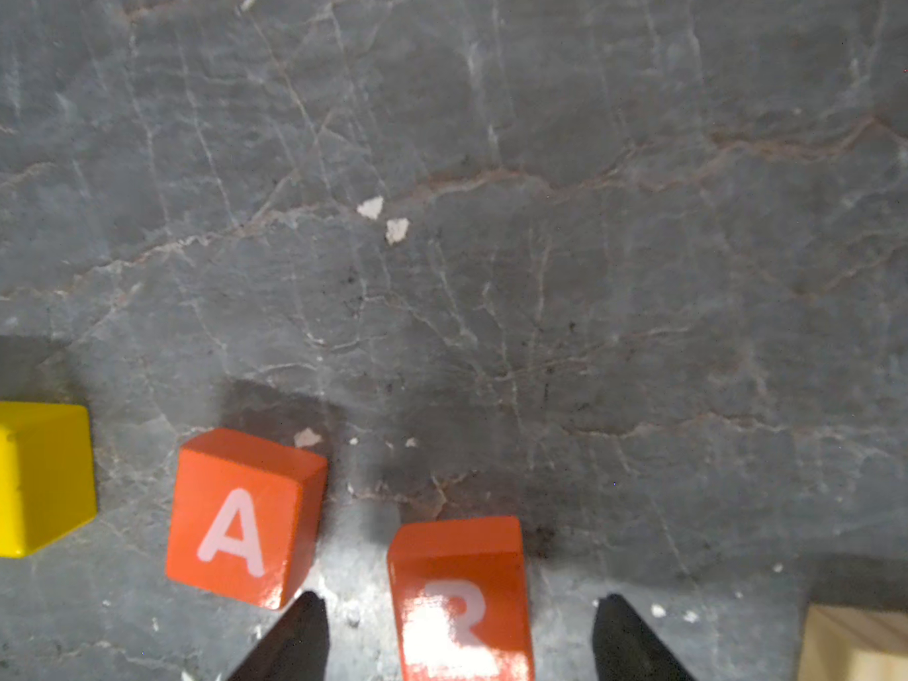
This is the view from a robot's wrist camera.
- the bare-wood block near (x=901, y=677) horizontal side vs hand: right
